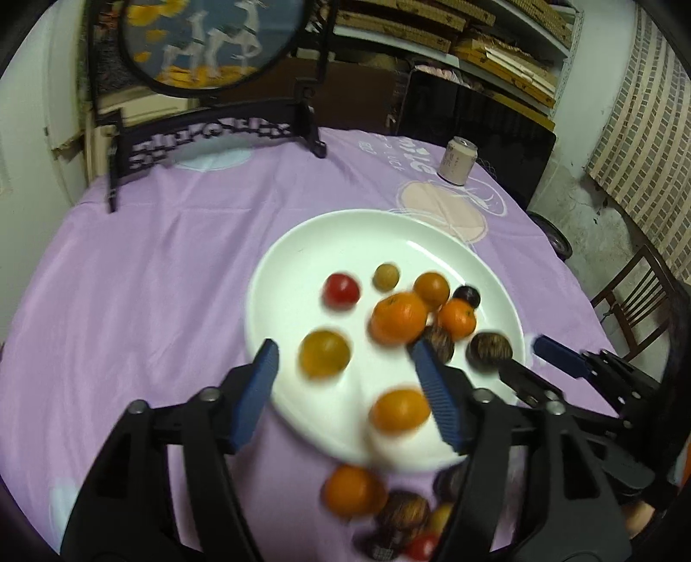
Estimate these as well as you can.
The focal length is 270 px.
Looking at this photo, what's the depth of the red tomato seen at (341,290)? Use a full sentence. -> The range from the camera to the red tomato seen at (341,290) is 0.218 metres.
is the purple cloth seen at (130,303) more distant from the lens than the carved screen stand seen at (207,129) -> no
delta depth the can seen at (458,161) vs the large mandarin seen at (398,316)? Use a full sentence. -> The front-to-back separation from the large mandarin seen at (398,316) back to the can seen at (458,161) is 0.253 metres.
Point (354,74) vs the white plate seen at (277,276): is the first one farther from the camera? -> yes
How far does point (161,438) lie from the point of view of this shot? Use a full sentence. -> Point (161,438) lies at roughly 0.058 metres from the camera.
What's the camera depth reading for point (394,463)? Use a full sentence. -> The distance between the camera and point (394,463) comes out to 0.131 metres.
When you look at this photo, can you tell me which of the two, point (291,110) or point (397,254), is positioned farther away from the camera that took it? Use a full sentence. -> In terms of distance to the camera, between point (291,110) and point (397,254) the larger belongs to point (291,110).
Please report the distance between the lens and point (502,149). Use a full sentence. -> Looking through the camera, point (502,149) is about 1.086 metres away.
